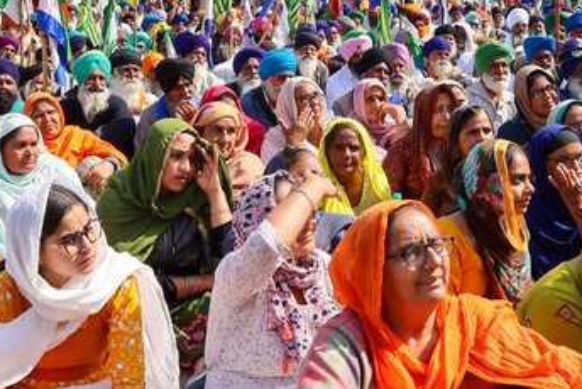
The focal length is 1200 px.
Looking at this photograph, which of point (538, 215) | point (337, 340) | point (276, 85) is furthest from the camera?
point (276, 85)

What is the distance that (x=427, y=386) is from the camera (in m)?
2.77

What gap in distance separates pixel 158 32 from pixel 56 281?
30.7ft

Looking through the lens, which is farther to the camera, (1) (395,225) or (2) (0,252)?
(2) (0,252)

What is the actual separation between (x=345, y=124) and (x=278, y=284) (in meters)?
1.63

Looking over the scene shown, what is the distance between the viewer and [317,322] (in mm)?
3679

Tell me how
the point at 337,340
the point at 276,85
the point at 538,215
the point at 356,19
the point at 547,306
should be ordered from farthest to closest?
the point at 356,19, the point at 276,85, the point at 538,215, the point at 547,306, the point at 337,340

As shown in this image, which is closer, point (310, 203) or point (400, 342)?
point (400, 342)

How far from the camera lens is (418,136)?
5.39m

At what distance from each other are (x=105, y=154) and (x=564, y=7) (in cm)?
1252

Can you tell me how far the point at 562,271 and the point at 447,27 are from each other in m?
8.02

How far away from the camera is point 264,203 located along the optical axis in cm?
370

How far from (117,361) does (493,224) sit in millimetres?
1272

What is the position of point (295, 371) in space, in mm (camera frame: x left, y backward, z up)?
(-14, -3658, -528)

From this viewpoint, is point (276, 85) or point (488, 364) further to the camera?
point (276, 85)

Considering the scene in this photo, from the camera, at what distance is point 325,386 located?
2.67 metres

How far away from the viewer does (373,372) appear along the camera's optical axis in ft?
9.08

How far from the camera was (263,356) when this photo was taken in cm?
365

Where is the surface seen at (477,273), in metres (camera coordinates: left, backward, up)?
(-0.61, -3.94, -0.26)

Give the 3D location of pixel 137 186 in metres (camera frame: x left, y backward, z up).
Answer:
(0.58, -4.56, 0.03)

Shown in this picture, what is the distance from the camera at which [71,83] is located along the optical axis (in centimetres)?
963

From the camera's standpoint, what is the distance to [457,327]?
2.85 metres

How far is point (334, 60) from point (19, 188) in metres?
4.34
